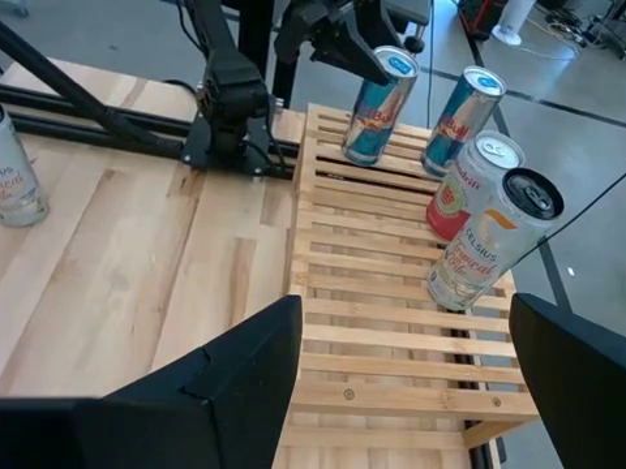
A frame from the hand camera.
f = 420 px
### If the photo is cropped starting at the lower edge, would the white can at column 502, row 229 be removed before the raspberry-lime can at column 492, row 155?
yes

### Would the raspberry-lime can at column 492, row 155 appear on the right or left if this photo were shown unmirrored?
right

### For someone facing the lens head-on, which arm, right or left, could reach the raspberry-lime can at column 492, row 155 without crossing their body?
left

### If pixels are streamed from the bottom row upward, does the raspberry-lime can at column 492, row 155 arrive before the white can at column 502, row 229?
no

